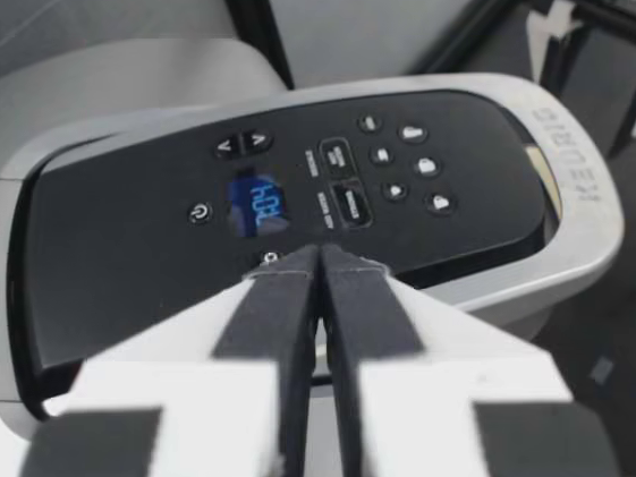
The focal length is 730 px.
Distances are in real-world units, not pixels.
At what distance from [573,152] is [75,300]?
6.91 inches

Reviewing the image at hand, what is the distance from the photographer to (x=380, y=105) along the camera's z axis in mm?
263

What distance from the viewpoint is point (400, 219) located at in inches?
9.22

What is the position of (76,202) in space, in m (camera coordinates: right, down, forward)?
(-0.084, -0.013, 0.253)

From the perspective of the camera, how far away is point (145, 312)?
22.5 cm

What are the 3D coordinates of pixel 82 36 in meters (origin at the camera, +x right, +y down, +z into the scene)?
(-0.123, -0.105, 0.377)

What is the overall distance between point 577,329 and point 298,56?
27.7cm

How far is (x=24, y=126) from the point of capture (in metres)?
0.29

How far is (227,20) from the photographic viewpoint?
449 mm

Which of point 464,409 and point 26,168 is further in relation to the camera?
point 26,168

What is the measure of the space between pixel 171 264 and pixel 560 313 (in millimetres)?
370

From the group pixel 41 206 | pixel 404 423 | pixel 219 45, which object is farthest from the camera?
pixel 219 45

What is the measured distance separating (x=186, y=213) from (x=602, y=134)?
452 millimetres

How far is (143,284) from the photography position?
23.0cm

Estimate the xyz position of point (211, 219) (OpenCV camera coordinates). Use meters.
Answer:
(-0.035, -0.006, 0.239)

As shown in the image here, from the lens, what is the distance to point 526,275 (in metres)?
0.23

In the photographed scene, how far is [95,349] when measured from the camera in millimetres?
221

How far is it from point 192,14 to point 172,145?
19.6cm

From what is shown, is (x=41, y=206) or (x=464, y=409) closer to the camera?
(x=464, y=409)

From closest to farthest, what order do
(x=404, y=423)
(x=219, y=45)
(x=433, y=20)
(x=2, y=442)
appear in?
1. (x=404, y=423)
2. (x=2, y=442)
3. (x=219, y=45)
4. (x=433, y=20)

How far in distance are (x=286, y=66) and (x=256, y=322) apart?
1.365 ft

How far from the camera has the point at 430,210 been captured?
0.772ft

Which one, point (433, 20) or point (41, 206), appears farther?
point (433, 20)
